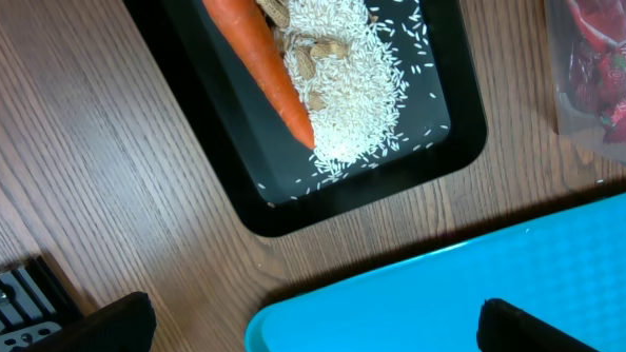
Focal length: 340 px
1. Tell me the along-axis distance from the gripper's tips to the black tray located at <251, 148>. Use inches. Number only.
7.5
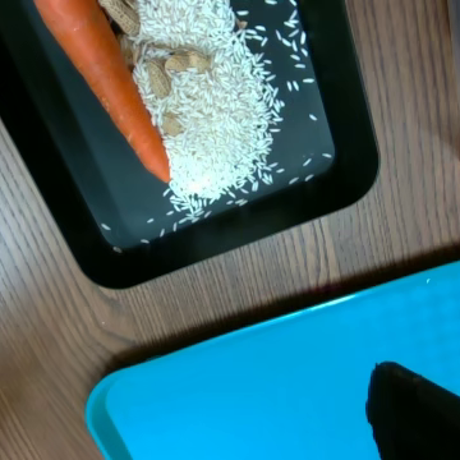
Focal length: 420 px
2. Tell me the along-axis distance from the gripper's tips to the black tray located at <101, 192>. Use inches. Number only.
7.5
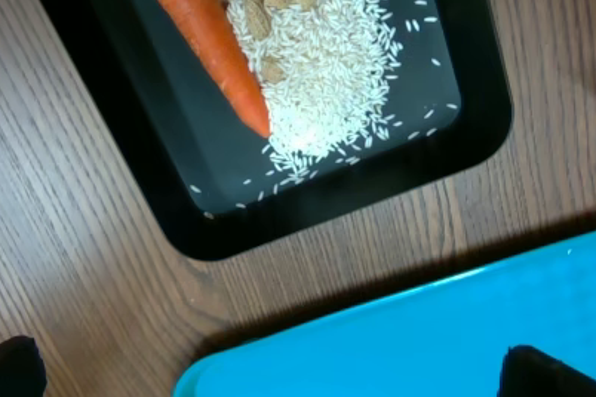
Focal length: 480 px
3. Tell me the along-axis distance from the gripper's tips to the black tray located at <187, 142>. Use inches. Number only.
7.5
